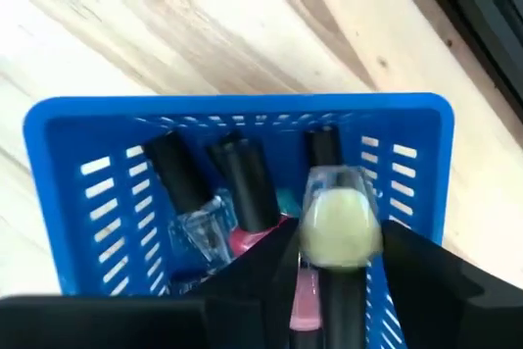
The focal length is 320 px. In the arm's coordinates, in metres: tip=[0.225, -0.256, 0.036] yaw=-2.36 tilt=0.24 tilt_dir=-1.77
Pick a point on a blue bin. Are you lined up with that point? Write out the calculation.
Blue bin: at (56, 197)
Where the gripper would land: (340, 231)
Gap right in the picture ≈ -0.078 m
Gap up in the picture ≈ 0.020 m
Picture right, in the arm's axes = (cos(yaw), sin(yaw)) = (cos(-2.36), sin(-2.36)) = (-0.710, -0.704)
Picture up, in the arm's axes = (-sin(yaw), cos(yaw)) = (0.704, -0.710)
Move = gap right * picture right + gap up * picture up = -0.078 * (-0.710, -0.704) + 0.020 * (0.704, -0.710) = (0.069, 0.041) m
New position = tip + move = (0.225, -0.256) + (0.069, 0.041) = (0.294, -0.215) m
Length of the move = sqrt(0.069^2 + 0.041^2) = 0.080 m
Lined up (within 0.02 m)? 0.080 >= 0.02, so no
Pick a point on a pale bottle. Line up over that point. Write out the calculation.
Pale bottle: at (339, 224)
Where the gripper would land: (340, 231)
Gap right in the picture ≈ -0.004 m
Gap up in the picture ≈ 0.008 m
Picture right, in the arm's axes = (cos(yaw), sin(yaw)) = (cos(-2.36), sin(-2.36)) = (-0.710, -0.704)
Picture up, in the arm's axes = (-sin(yaw), cos(yaw)) = (0.704, -0.710)
Move = gap right * picture right + gap up * picture up = -0.004 * (-0.710, -0.704) + 0.008 * (0.704, -0.710) = (0.008, -0.003) m
New position = tip + move = (0.225, -0.256) + (0.008, -0.003) = (0.233, -0.259) m
Length of the move = sqrt(0.008^2 + (-0.003)^2) = 0.009 m
Lined up already (within 0.02 m)? 0.009 < 0.02, so yes
